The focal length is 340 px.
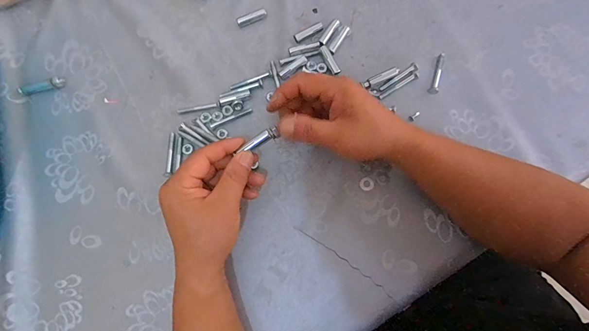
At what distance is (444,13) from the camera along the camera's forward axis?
451 mm

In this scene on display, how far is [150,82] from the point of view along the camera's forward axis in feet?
1.426

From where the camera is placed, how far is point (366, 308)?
374 millimetres

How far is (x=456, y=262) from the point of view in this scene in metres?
0.381

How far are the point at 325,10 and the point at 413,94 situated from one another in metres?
0.162

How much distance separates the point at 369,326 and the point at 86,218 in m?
0.349

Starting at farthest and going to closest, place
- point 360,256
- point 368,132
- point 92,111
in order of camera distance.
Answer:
point 92,111 → point 360,256 → point 368,132

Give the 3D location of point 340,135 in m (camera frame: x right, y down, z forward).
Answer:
(0.043, -0.029, 0.319)

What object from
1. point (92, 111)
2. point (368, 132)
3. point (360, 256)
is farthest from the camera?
point (92, 111)

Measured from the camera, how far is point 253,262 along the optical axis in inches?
15.21

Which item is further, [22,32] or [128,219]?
[22,32]

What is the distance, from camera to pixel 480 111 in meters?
0.421

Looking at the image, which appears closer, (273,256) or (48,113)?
(273,256)

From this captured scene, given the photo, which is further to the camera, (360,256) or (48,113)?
(48,113)

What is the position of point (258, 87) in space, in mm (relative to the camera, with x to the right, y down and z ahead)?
(-45, -99, 426)

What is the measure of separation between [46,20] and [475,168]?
56.7cm

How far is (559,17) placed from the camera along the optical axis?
1.451 feet

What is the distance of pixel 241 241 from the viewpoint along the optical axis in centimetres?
39.1

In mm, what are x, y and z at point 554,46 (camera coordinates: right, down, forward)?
(336, -153, 437)

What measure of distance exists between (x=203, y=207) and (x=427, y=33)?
1.184ft

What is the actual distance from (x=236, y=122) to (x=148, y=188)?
0.431 feet

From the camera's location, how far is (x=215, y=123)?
1.370 feet

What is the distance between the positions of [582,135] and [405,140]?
0.844 ft
